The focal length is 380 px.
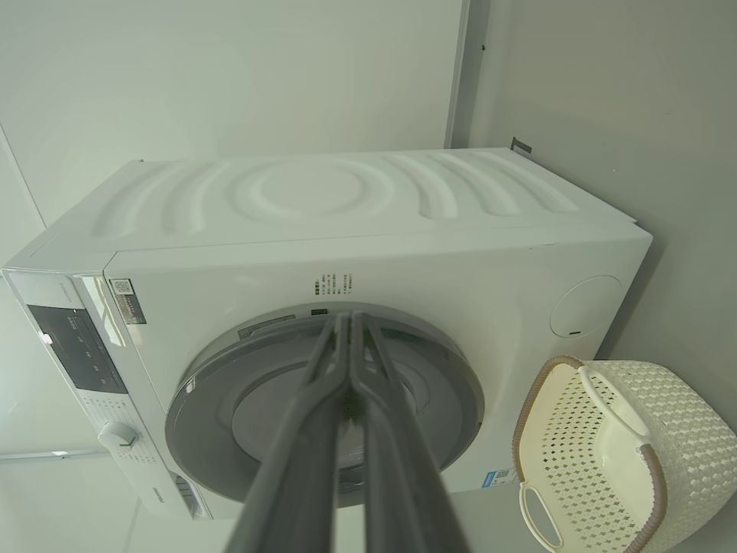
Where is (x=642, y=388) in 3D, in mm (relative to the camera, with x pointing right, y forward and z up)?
(329, 465, -134)

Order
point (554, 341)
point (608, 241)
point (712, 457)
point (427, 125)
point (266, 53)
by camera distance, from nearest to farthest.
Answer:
point (712, 457) → point (608, 241) → point (554, 341) → point (266, 53) → point (427, 125)

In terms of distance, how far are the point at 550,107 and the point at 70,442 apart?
1.784 meters

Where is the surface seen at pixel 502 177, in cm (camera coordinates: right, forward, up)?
(23.5, 67.8, 17.4)

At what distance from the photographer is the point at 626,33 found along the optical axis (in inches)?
21.28

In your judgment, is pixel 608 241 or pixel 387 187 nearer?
pixel 608 241

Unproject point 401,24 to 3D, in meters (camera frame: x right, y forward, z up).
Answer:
(0.076, 0.865, 0.578)

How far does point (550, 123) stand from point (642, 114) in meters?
0.215

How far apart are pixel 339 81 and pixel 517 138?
43.2 centimetres

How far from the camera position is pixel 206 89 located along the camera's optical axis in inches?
34.07

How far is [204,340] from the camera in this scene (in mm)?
467

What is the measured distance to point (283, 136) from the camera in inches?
37.22

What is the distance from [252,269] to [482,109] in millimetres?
832

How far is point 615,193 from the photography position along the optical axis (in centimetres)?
58.4

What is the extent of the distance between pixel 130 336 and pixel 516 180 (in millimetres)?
631

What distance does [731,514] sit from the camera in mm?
429

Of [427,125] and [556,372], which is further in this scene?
[427,125]

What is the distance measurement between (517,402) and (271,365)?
417 mm

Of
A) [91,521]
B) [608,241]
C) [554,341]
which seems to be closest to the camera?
[608,241]

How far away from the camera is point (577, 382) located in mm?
570

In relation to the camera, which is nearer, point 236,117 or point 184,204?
point 184,204

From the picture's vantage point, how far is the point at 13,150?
853 millimetres

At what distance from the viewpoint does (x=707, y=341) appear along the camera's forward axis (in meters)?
0.456
